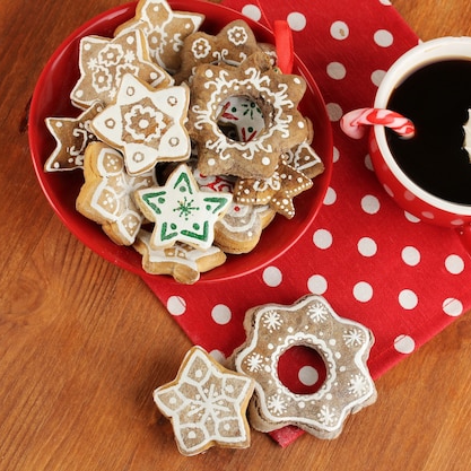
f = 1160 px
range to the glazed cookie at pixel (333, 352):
70.9 cm
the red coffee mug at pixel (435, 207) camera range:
66.7 cm
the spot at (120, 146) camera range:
64.3 cm
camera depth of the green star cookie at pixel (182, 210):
64.9 cm
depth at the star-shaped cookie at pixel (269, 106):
65.9 cm
